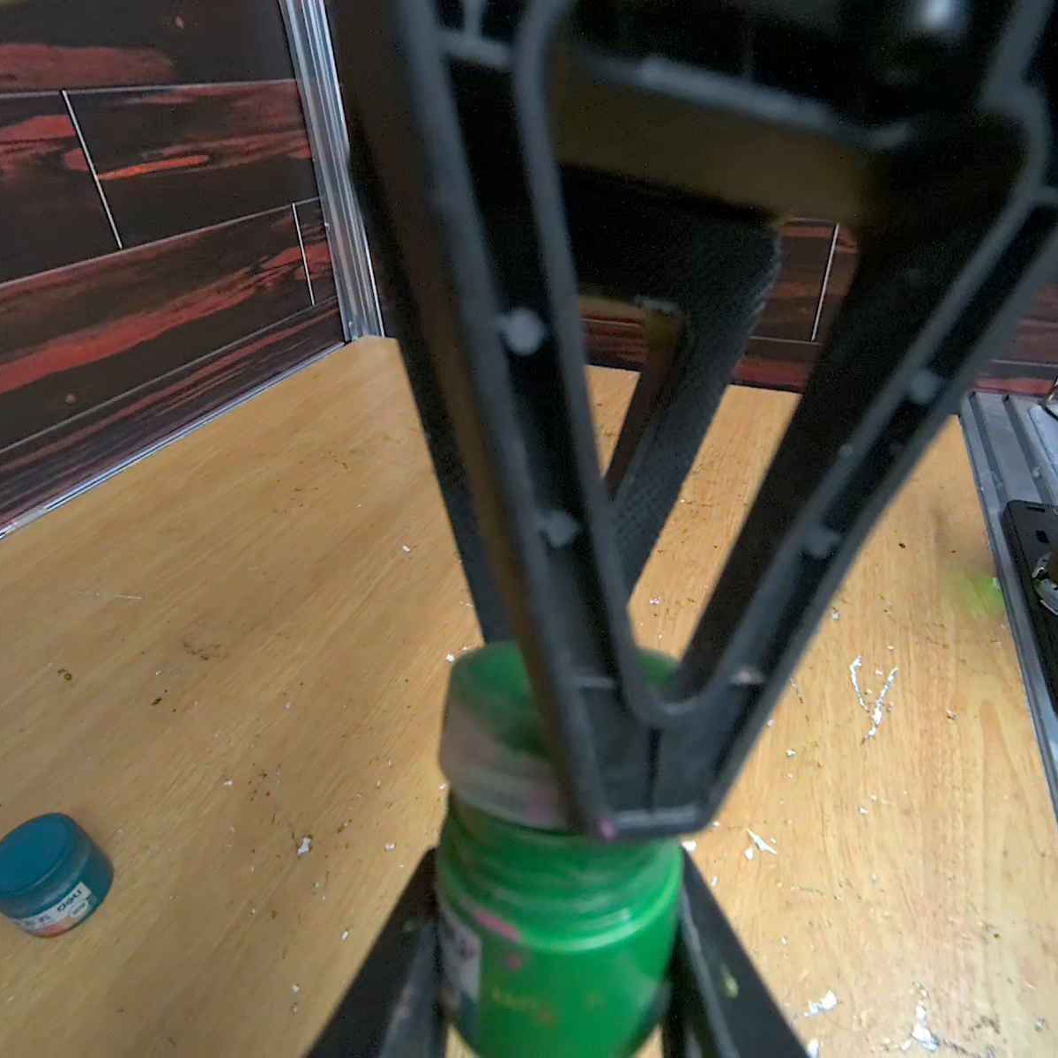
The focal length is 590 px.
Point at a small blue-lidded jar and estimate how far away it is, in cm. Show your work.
Location: (43, 879)
Opposite edges: (6, 836), (87, 917)
Size in pixels = √((87 − 6)² + (917 − 836)²) = 115 px
Physical size ≈ 4.4 cm
Depth = focal length × physical size ÷ size in pixels = 590 × 4.4 ÷ 115 = 22.6 cm
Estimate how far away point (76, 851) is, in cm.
23.6
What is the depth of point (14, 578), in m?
0.414
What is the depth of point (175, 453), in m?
0.545
